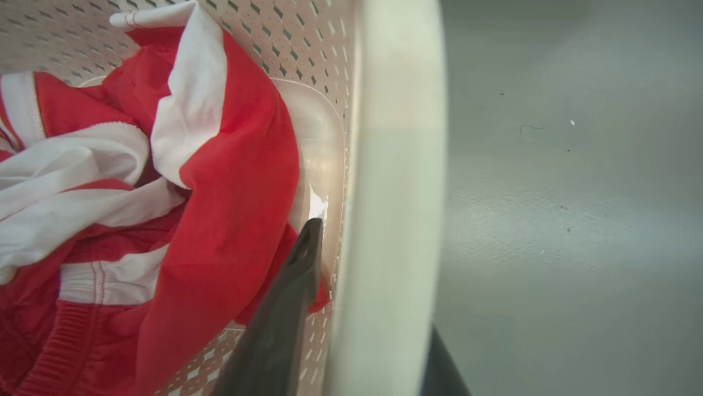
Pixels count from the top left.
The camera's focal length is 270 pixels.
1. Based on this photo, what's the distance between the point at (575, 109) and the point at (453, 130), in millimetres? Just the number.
75
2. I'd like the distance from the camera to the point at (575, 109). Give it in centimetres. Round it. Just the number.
17
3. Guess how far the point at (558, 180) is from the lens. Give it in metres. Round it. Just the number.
0.17
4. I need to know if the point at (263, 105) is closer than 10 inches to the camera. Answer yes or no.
Yes.
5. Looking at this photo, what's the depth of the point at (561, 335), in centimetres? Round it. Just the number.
17
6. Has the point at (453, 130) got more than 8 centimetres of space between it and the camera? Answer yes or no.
Yes.
